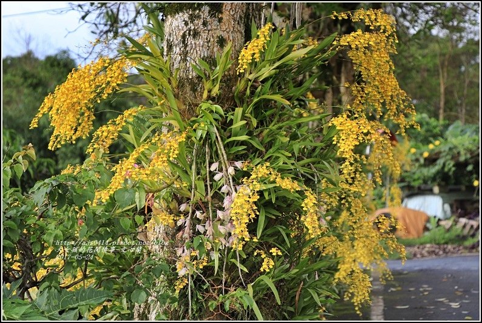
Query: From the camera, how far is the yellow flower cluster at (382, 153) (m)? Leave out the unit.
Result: 4.0
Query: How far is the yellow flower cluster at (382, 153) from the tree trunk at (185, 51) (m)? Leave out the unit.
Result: 1.1
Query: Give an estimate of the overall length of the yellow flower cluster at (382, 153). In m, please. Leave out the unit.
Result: 1.4
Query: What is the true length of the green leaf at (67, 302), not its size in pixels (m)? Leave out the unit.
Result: 0.3
